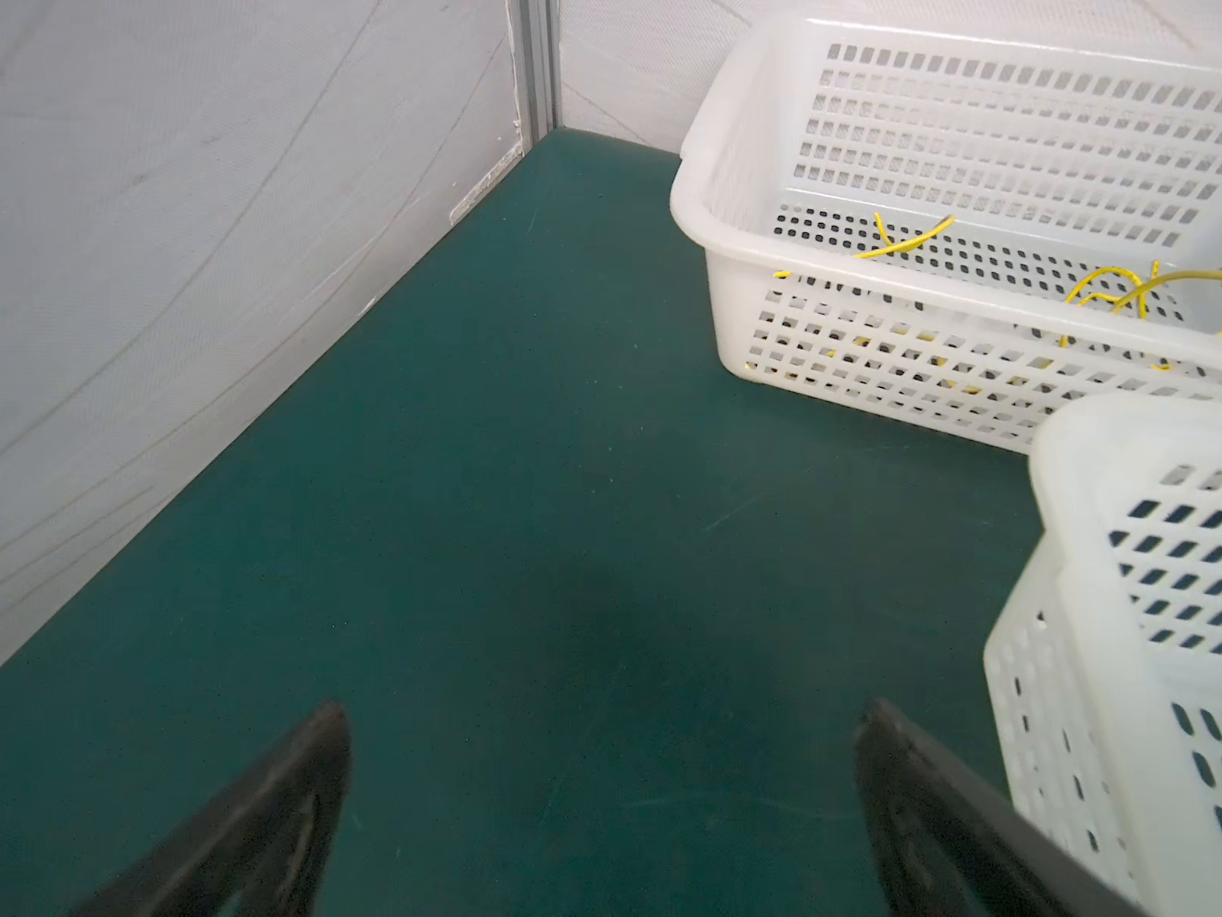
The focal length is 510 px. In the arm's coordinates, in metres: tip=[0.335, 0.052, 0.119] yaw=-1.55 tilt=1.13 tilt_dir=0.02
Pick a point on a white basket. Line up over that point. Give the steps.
White basket: pixel (1094, 160)
Going straight down, the gripper lands at: (596, 799)
Error right in the picture ≈ 0.313 m
Error up in the picture ≈ 0.311 m
Picture right, in the arm's axes = (cos(yaw), sin(yaw)) = (cos(-1.55), sin(-1.55)) = (0.021, -1.000)
Picture up, in the arm's axes = (-sin(yaw), cos(yaw)) = (1.000, 0.021)
Move = error right · picture right + error up · picture up = 0.313 · (0.021, -1.000) + 0.311 · (1.000, 0.021) = (0.318, -0.306) m
Target = tip + move = (0.335, 0.052) + (0.318, -0.306) = (0.653, -0.254) m
Length of the move = √(0.318² + (-0.306)²) = 0.441 m
Lined up to begin with (within 0.02 m)? 0.441 ≥ 0.02, so no
